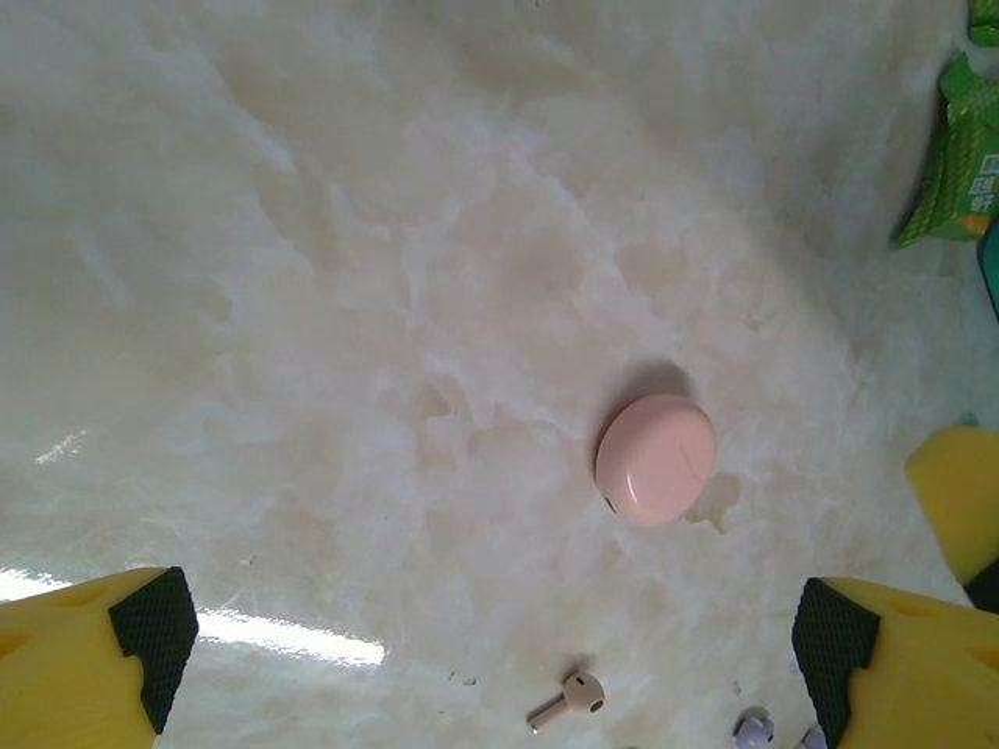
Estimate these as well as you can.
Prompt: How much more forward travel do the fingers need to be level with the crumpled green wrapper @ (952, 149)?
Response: 228 millimeters

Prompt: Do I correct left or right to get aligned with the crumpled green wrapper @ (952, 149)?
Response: right

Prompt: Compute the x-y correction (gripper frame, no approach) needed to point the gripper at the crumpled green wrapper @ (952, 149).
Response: right 210 millimeters, then up 45 millimeters

